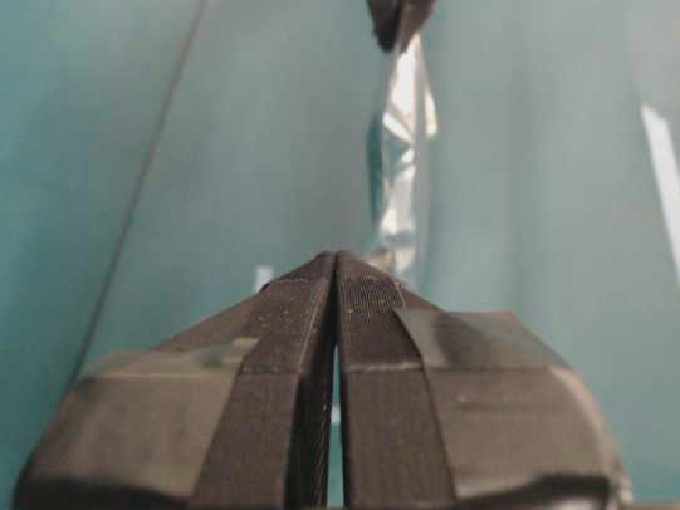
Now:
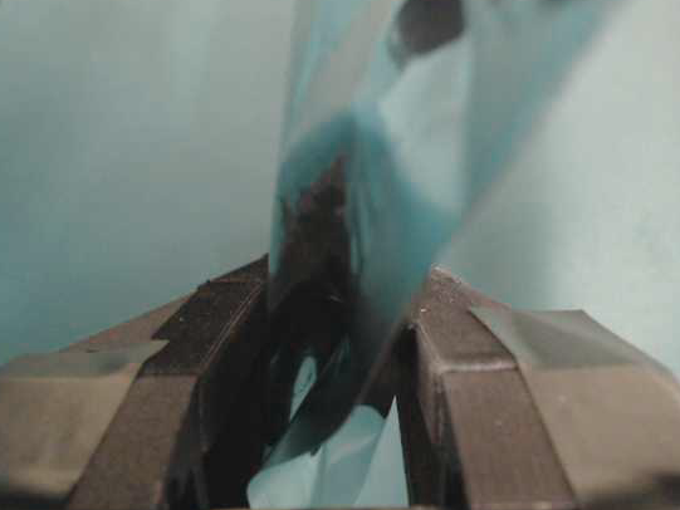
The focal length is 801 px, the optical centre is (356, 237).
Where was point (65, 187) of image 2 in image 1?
[231, 234]
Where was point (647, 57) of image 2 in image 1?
[495, 181]
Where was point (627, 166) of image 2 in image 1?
[479, 230]
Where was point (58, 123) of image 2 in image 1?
[225, 208]
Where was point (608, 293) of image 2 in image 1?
[464, 280]
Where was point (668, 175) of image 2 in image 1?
[497, 233]
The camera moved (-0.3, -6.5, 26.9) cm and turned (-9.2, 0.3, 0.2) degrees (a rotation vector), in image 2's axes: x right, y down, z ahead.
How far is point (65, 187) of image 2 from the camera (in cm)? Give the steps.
In image 1: (231, 234)
Lens distortion: small
Corrected for the turn = (231, 234) rotated by (9.2, -0.3, -0.2) degrees = (225, 105)
Parallax in x = 225 - 65 = 160 px
Pixels from centre = 225 - 356 = -131 px
Depth = (focal length * move right - pixels from centre * move ahead) / parallax = (801 * (-0.3) - (-131) * 26.9) / 160 = (-240.3 - (-3523.9)) / 160 = 3283.6 / 160 = 20.5 cm
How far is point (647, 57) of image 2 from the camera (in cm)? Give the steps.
In image 1: (495, 181)
Lens distortion: small
Corrected for the turn = (495, 181) rotated by (9.2, -0.3, -0.2) degrees = (494, 49)
Parallax in x = 494 - 647 = -153 px
Pixels from centre = 494 - 356 = 138 px
Depth = (focal length * move right - pixels from centre * move ahead) / parallax = (801 * (-0.3) - 138 * 26.9) / (-153) = (-240.3 - 3712.2) / (-153) = -3952.5 / (-153) = 25.8 cm
